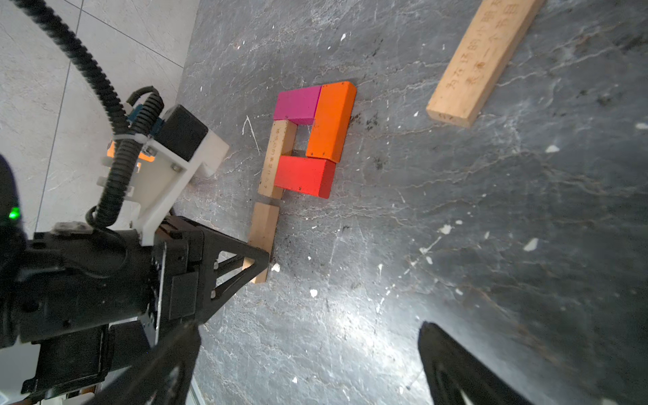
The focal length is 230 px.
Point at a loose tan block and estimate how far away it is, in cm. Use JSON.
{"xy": [484, 60], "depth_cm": 12.5}
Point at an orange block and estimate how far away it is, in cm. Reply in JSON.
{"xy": [331, 120], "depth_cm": 19.2}
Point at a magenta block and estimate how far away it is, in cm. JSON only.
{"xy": [297, 105], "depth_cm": 22.3}
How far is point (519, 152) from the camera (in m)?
0.121
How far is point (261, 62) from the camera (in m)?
0.304
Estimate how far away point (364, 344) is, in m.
0.163
